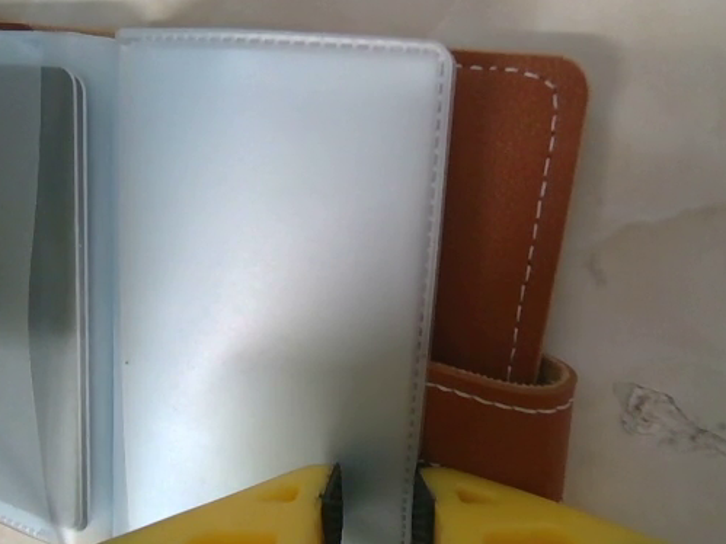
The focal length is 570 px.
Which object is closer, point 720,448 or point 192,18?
point 720,448

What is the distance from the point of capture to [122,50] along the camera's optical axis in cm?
8.6

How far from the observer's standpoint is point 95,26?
0.11 metres

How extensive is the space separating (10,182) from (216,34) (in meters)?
0.05

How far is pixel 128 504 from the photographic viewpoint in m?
0.10

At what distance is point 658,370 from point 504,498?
0.03 m

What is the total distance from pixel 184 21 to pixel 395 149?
52mm

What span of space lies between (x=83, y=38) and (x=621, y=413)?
101 millimetres

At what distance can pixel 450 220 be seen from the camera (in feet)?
0.26

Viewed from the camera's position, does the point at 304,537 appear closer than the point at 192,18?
Yes

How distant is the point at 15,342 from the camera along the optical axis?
10.8 centimetres

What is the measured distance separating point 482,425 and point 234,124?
0.05m

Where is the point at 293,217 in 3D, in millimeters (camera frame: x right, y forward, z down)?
(-10, 80, -8)

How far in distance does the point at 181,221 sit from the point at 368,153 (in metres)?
0.03

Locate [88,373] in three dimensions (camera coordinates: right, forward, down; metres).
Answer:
(-0.049, 0.102, 0.018)

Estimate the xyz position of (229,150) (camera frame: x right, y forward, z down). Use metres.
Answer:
(-0.019, 0.081, -0.017)

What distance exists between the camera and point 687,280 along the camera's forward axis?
0.250 feet

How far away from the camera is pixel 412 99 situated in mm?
72

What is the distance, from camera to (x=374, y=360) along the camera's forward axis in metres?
0.08

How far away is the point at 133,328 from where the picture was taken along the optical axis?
94 mm
